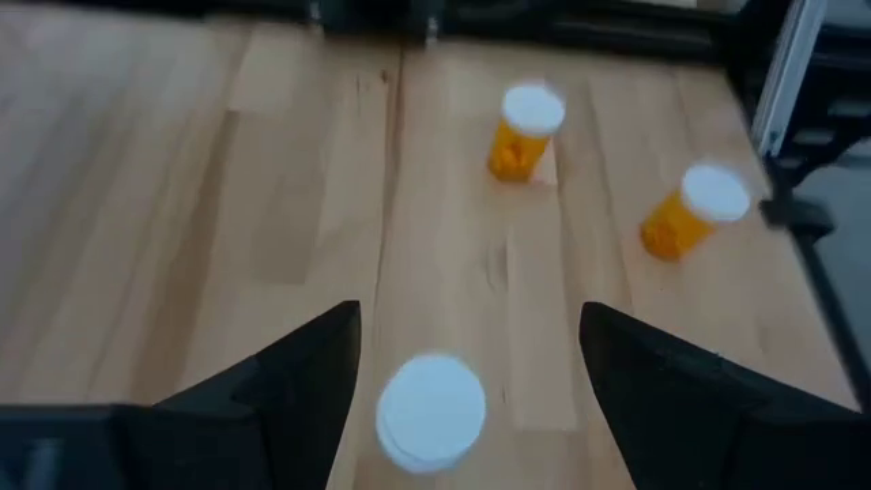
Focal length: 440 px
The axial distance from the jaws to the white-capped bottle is 5 cm.
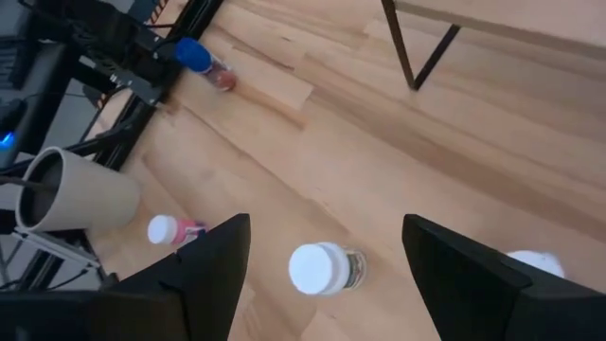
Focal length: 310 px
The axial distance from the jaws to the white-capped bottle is 13 cm.
